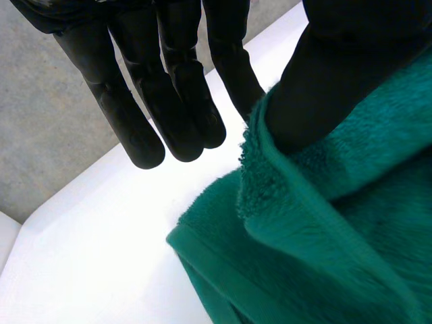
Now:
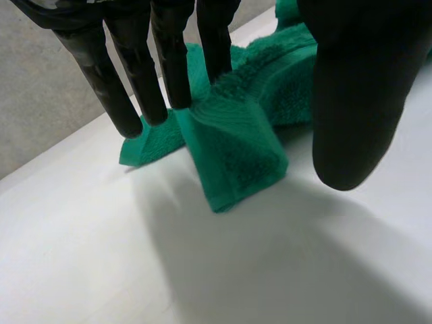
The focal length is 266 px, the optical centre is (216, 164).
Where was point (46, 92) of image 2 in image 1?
[73, 123]
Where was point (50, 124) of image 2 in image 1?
[77, 153]
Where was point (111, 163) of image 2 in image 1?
[149, 200]
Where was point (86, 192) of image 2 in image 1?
[133, 231]
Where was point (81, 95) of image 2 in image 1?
[104, 123]
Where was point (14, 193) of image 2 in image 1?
[57, 225]
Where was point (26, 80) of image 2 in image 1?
[54, 115]
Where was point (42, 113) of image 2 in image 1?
[70, 144]
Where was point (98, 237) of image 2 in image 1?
[158, 281]
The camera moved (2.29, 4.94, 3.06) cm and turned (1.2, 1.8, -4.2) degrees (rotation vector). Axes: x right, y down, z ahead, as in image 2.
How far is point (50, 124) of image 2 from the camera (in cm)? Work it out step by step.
Same point in image 1: (77, 153)
Lens distortion: small
Corrected for the turn = (77, 153) rotated by (-1.2, -1.8, 4.2) degrees = (67, 148)
Shift in y = 148 − 124 = 24 px
Pixels from centre = 148 − 164 = -16 px
Depth = (focal length × move down − pixels from centre × move ahead) ÷ shift = (266 × 4.94 − (-16) × 3.06) ÷ 24 = (1314.04 − (-48.96)) ÷ 24 = 1363 ÷ 24 = 56.8 cm
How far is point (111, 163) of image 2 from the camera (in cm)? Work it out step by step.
Same point in image 1: (149, 200)
Lens distortion: small
Corrected for the turn = (149, 200) rotated by (-1.2, -1.8, 4.2) degrees = (137, 201)
Shift in y = 201 − 163 = 38 px
Pixels from centre = 201 − 164 = 37 px
Depth = (focal length × move down − pixels from centre × move ahead) ÷ shift = (266 × 4.94 − 37 × 3.06) ÷ 38 = (1314.04 − 113.22) ÷ 38 = 1200.82 ÷ 38 = 31.6 cm
